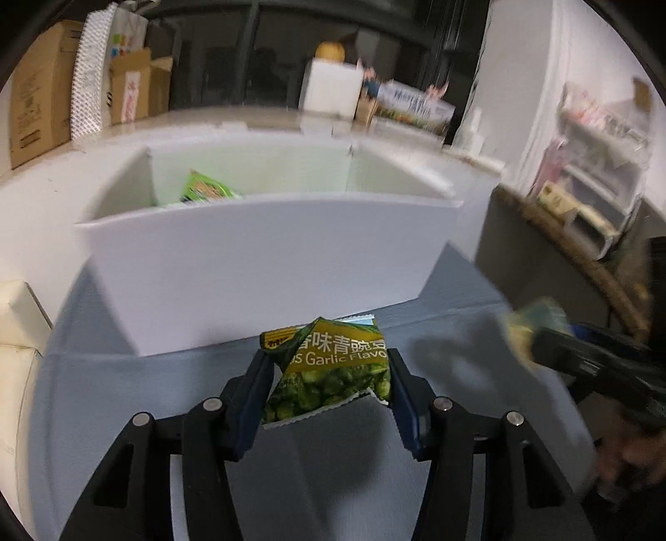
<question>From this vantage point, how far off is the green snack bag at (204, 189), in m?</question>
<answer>approx. 0.237 meters</answer>
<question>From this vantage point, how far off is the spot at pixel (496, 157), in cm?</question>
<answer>approx. 57.3 centimeters</answer>
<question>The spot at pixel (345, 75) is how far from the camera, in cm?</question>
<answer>approx. 56.4 centimeters</answer>
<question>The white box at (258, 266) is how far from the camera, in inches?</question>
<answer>approx. 6.1 inches</answer>
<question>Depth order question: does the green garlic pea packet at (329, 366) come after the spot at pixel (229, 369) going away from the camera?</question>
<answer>no</answer>
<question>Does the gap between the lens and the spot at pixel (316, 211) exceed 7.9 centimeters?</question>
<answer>yes</answer>
